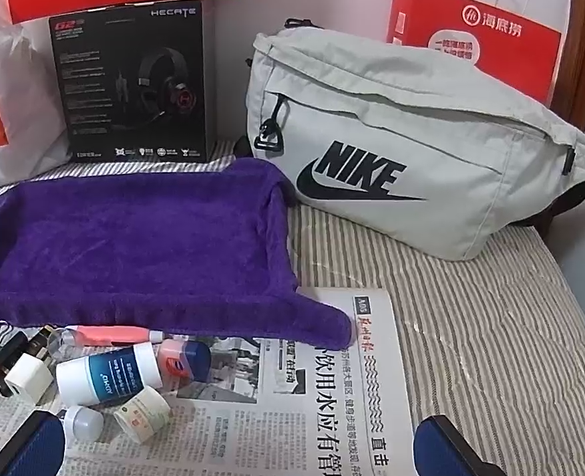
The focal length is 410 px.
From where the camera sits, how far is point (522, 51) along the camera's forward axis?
1.503ft

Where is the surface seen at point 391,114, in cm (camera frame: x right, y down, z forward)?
(10.5, -13.0, 41.2)

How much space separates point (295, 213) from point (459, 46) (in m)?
0.310

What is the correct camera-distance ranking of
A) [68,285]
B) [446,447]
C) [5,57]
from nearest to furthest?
[446,447]
[68,285]
[5,57]

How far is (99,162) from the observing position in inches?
22.32

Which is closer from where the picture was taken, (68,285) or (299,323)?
(299,323)

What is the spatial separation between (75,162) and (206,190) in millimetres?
253

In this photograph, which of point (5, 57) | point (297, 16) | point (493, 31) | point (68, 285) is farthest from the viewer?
point (297, 16)

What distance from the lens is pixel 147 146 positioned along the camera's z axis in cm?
55.6

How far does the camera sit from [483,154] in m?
0.377

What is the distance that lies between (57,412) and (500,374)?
1.228 feet

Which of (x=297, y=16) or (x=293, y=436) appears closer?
(x=293, y=436)

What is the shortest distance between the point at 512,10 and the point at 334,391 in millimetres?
609

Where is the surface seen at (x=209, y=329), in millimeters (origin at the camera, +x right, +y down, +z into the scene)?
(-67, 74, 324)

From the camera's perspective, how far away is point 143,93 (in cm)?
50.6

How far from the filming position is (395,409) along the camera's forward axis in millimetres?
284

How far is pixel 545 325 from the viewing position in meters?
0.379

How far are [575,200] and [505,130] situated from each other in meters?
0.262

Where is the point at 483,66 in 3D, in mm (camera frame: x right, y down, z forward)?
(257, -233, 475)

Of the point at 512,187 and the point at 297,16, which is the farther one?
the point at 297,16

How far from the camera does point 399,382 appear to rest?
30.2cm

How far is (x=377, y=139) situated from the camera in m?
0.417

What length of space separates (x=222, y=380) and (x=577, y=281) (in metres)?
0.591
